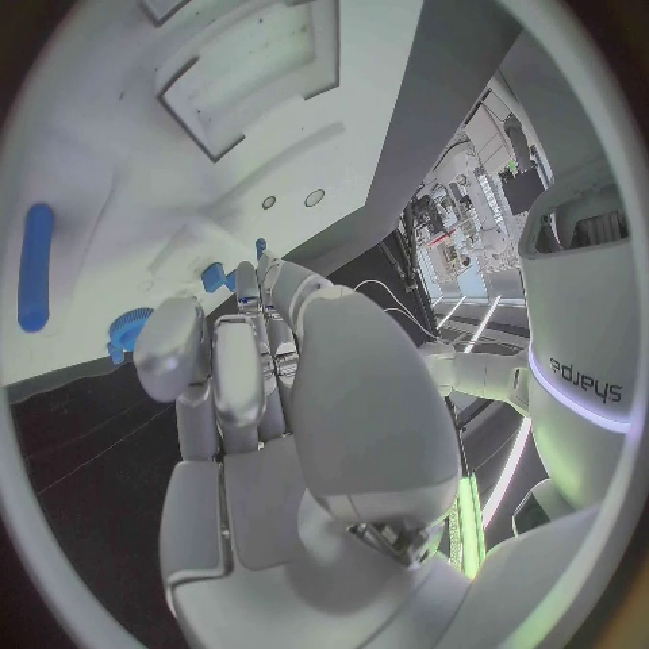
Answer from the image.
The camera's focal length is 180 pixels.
point (334, 272) camera range: 0.707 m.
point (381, 302) compared to point (241, 180), nearer: Point (241, 180).
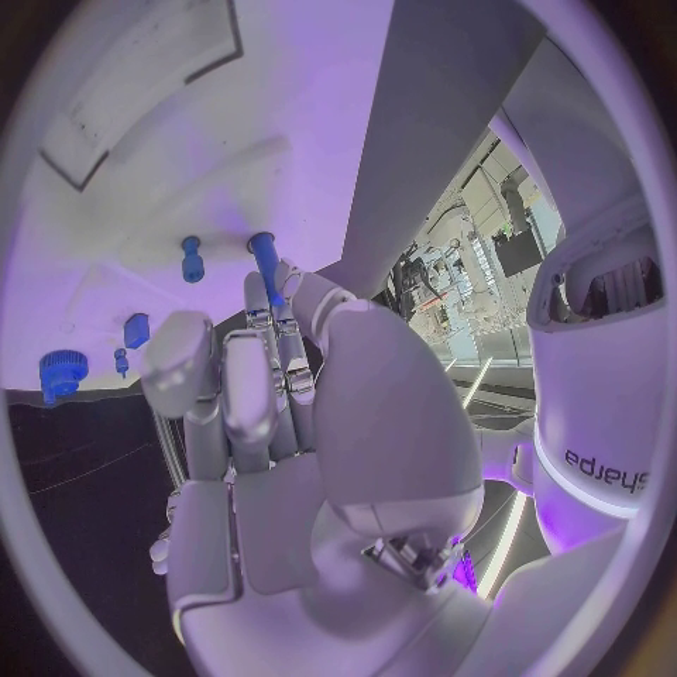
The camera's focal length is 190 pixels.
the blue peg at (264, 261) camera range: 0.123 m.
point (339, 246) compared to point (246, 217), nearer: Point (246, 217).
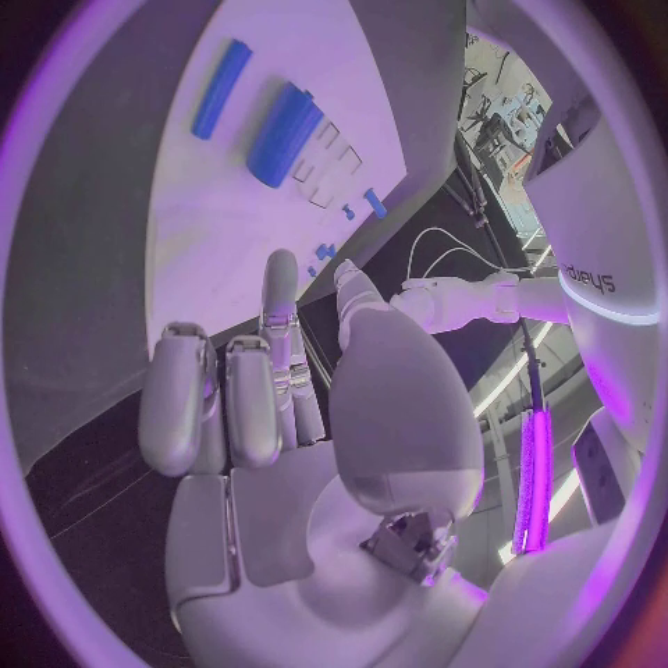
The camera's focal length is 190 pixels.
the cylinder at (284, 135) camera range: 0.098 m.
point (215, 157) compared to point (177, 237), nearer: Point (215, 157).
